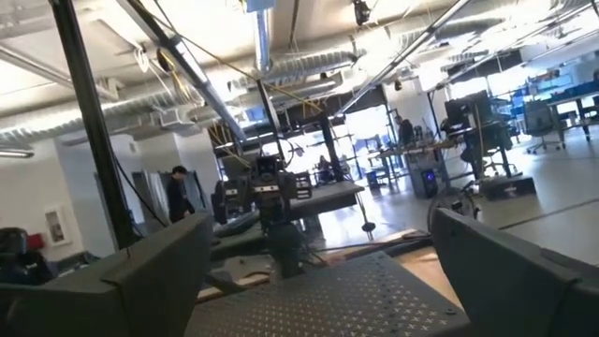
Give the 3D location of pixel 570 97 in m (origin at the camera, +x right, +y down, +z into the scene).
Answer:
(4.381, -1.155, 4.785)

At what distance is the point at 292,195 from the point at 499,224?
3.171 m

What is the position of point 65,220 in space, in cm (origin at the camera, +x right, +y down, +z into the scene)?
(-357.9, 78.2, 464.0)

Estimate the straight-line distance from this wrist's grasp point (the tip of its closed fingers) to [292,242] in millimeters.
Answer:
657

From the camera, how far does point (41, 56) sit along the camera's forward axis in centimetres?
316.8

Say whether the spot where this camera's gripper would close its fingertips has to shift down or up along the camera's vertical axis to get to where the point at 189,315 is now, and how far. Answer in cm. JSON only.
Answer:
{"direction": "down", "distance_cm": 2.5}

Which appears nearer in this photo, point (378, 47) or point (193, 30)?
point (193, 30)

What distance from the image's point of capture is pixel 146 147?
5239mm

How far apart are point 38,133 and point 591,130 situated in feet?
27.222

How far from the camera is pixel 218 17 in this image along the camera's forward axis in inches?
126.89

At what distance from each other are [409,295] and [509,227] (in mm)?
3231

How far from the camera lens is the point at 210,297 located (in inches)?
31.05

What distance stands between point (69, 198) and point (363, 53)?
5.058 meters

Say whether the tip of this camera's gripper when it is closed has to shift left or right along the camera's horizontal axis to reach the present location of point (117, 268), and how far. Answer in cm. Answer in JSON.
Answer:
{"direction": "left", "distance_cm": 4.8}

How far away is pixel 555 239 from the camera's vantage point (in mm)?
2402

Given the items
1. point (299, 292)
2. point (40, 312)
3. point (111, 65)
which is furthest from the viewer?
point (111, 65)

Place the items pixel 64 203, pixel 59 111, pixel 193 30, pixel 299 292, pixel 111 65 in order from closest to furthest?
1. pixel 299 292
2. pixel 193 30
3. pixel 111 65
4. pixel 59 111
5. pixel 64 203

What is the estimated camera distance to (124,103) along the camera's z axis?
421.4 cm

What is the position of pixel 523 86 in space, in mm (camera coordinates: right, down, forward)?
(3763, -1383, 4955)

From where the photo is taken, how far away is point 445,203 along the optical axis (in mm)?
2717

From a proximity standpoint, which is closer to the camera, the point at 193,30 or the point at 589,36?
the point at 193,30

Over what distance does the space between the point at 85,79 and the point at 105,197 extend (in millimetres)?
281

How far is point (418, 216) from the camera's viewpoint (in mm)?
3773

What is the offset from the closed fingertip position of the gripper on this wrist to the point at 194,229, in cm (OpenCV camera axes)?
(-4.1, -0.1, -2.0)

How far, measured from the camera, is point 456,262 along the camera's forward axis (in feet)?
0.303

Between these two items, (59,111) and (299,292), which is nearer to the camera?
(299,292)

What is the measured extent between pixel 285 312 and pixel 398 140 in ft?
17.155
